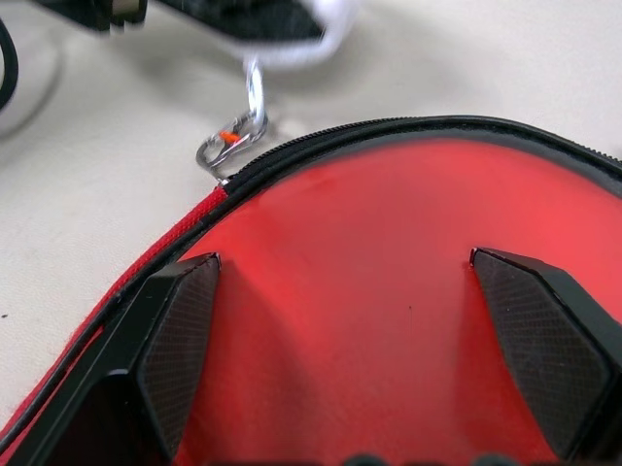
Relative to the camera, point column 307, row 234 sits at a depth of 10.6 centimetres.
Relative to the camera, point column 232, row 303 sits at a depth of 9.8 centimetres.
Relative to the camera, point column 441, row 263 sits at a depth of 10.3 centimetres.
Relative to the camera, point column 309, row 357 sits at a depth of 9.2 centimetres.
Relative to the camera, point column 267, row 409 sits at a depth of 8.6 centimetres.
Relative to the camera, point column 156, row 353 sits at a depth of 6.3 centimetres.
